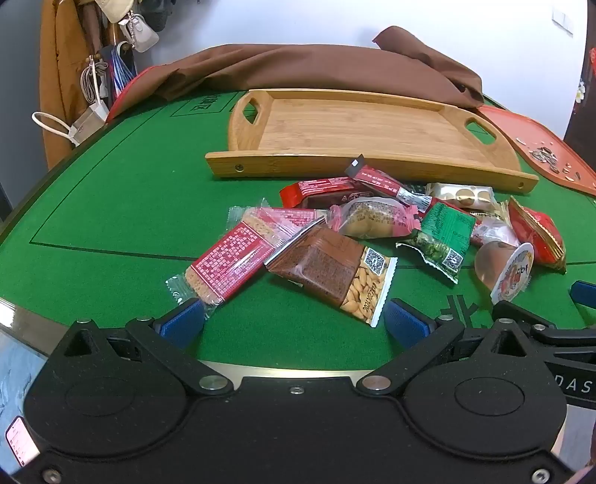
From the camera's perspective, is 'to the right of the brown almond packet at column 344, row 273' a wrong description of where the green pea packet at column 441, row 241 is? no
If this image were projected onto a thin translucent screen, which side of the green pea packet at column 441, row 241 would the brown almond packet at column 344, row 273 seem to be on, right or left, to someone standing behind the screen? right
